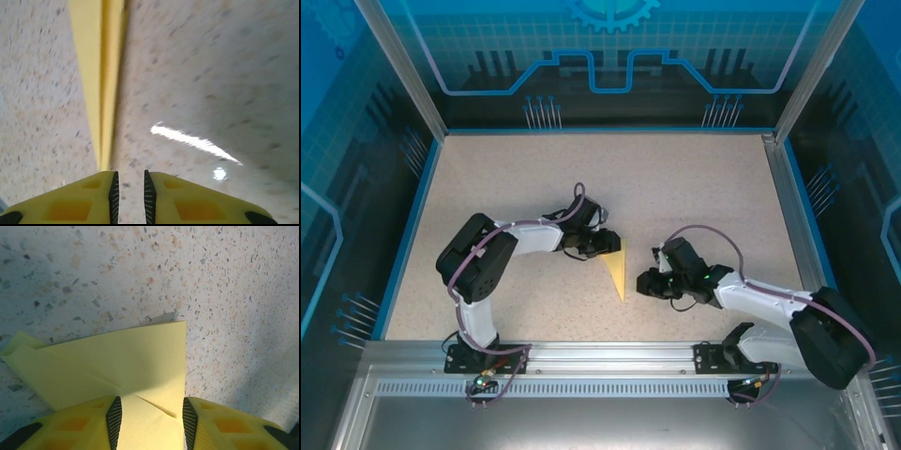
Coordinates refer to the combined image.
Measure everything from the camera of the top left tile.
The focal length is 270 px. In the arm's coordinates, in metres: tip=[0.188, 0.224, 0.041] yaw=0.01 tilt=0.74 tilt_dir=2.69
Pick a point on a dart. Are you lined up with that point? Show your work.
Dart: pixel (96, 23)
Spot straight below the gripper: (182, 151)
Offset right in the picture ≈ -0.052 m
Offset up in the picture ≈ 0.061 m
Picture right, in the arm's axes = (cos(yaw), sin(yaw)) = (cos(0.01), sin(0.01)) = (1.000, 0.010)
Picture up, in the arm's axes = (-sin(yaw), cos(yaw)) = (-0.010, 1.000)
Move = offset right * picture right + offset up * picture up = -0.052 * (1.000, 0.010) + 0.061 * (-0.010, 1.000) = (-0.053, 0.060) m
Target = tip + move = (0.188, 0.224) + (-0.053, 0.060) = (0.135, 0.284) m
Distance to move = sqrt((-0.053)^2 + 0.060^2) = 0.080 m
Lined up (within 0.02 m)? 0.080 >= 0.02, so no
